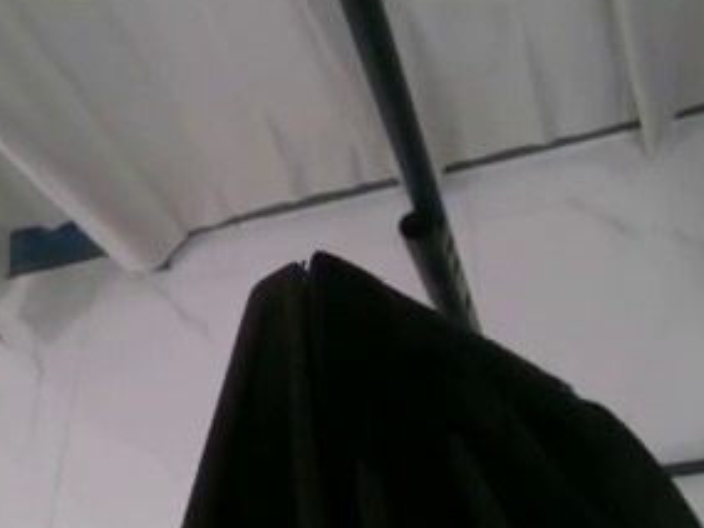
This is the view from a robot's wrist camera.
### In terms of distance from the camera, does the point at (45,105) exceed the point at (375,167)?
No

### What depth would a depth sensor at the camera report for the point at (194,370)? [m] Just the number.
1.42

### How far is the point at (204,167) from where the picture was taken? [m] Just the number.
1.41

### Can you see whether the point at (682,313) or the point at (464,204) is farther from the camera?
point at (464,204)

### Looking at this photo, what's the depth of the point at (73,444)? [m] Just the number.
1.39

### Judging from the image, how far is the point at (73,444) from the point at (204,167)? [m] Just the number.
0.55

